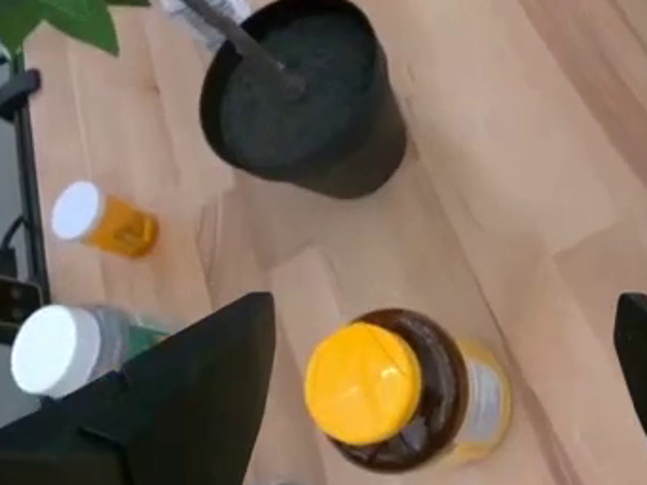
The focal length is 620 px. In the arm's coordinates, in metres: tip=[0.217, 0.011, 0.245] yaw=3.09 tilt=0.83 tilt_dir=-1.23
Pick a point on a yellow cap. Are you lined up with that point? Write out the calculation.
Yellow cap: pixel (363, 370)
Where the gripper would land if it went straight down: (603, 415)
Error right in the image ≈ -0.077 m
Error up in the image ≈ 0.010 m
Image right, in the arm's axes = (cos(yaw), sin(yaw)) = (cos(3.09), sin(3.09)) = (-0.999, 0.052)
Image up, in the arm's axes = (-sin(yaw), cos(yaw)) = (-0.052, -0.999)
Move = error right · image right + error up · image up = -0.077 · (-0.999, 0.052) + 0.010 · (-0.052, -0.999) = (0.076, -0.014) m
Goal = tip + move = (0.217, 0.011) + (0.076, -0.014) = (0.293, -0.003) m
Length of the move = √(0.076² + (-0.014)²) = 0.077 m
Lined up (within 0.02 m)? 0.077 ≥ 0.02, so no
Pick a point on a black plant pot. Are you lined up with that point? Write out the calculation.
Black plant pot: pixel (319, 139)
Where the gripper would land if it went straight down: (603, 415)
Error right in the image ≈ -0.130 m
Error up in the image ≈ 0.149 m
Image right, in the arm's axes = (cos(yaw), sin(yaw)) = (cos(3.09), sin(3.09)) = (-0.999, 0.052)
Image up, in the arm's axes = (-sin(yaw), cos(yaw)) = (-0.052, -0.999)
Move = error right · image right + error up · image up = -0.130 · (-0.999, 0.052) + 0.149 · (-0.052, -0.999) = (0.122, -0.156) m
Goal = tip + move = (0.217, 0.011) + (0.122, -0.156) = (0.339, -0.145) m
Length of the move = √(0.122² + (-0.156)²) = 0.198 m
Lined up (within 0.02 m)? 0.198 ≥ 0.02, so no
